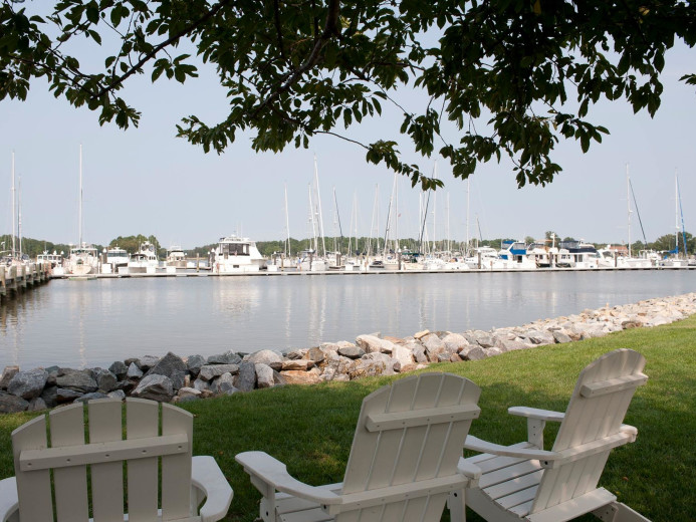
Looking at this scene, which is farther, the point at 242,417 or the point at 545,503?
the point at 242,417

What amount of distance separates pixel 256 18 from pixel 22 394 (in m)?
6.24

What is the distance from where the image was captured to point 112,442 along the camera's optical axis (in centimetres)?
198

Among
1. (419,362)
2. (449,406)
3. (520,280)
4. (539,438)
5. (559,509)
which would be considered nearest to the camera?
(449,406)

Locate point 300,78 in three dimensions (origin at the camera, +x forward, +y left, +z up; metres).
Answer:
(4.96, 0.39, 1.50)

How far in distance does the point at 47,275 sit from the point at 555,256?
59.4 metres

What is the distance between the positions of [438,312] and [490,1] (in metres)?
21.9

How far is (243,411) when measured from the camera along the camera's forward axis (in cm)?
572

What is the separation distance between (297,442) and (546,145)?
2.86 metres

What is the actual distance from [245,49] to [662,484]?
13.2ft

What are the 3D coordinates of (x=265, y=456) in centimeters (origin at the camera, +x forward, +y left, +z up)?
(268, 37, -87)

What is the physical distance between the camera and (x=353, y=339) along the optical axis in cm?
1681

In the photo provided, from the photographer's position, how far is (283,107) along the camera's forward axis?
5.27 metres

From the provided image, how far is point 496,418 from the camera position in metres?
5.19

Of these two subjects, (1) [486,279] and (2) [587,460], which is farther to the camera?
(1) [486,279]

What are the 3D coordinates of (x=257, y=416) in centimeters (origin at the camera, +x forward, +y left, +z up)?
(548, 83, -141)

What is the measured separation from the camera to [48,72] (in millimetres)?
4241

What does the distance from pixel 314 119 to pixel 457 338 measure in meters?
6.76

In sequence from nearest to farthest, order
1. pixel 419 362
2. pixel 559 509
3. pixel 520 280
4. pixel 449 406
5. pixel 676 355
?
pixel 449 406, pixel 559 509, pixel 676 355, pixel 419 362, pixel 520 280

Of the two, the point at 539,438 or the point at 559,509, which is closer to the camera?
the point at 559,509

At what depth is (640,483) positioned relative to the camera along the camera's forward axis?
378cm

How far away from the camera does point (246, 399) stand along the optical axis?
6349 mm

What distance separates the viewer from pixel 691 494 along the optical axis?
3619 millimetres
